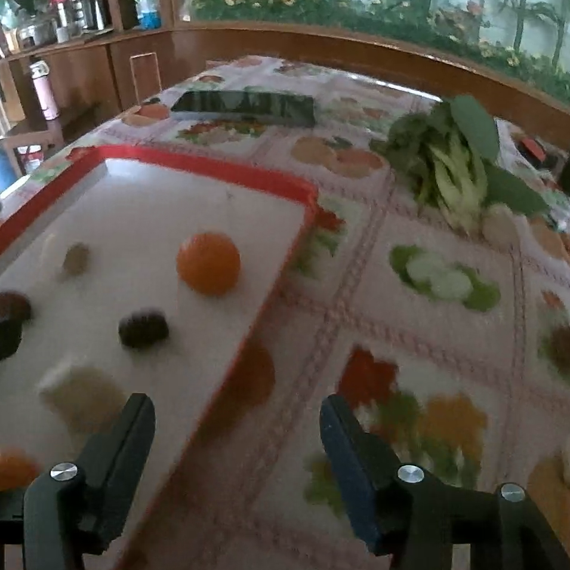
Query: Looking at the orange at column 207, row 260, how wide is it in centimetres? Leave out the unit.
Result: 3.5
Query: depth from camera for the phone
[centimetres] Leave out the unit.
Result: 36.3
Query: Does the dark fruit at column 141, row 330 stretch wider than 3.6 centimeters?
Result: No
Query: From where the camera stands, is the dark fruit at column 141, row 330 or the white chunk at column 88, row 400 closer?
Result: white chunk
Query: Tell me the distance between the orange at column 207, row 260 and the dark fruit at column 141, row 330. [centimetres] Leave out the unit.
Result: 5.1
